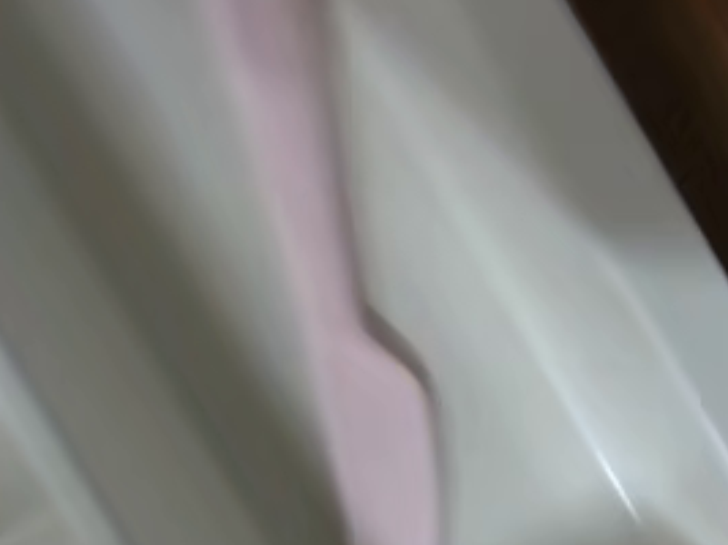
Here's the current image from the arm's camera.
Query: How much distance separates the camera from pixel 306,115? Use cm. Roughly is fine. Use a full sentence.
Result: Pixel 306,115 sits 20 centimeters from the camera.
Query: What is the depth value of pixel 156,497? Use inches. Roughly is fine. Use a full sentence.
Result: Pixel 156,497 lies at roughly 7 inches from the camera.
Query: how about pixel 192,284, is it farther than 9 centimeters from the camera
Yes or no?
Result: Yes
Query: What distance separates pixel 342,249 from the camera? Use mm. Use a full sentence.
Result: Measured from the camera, pixel 342,249 is 199 millimeters away.
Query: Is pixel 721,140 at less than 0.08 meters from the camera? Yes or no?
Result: No
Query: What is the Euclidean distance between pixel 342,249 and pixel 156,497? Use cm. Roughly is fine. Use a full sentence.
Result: Taking depth into account, pixel 342,249 and pixel 156,497 are 7 centimeters apart.
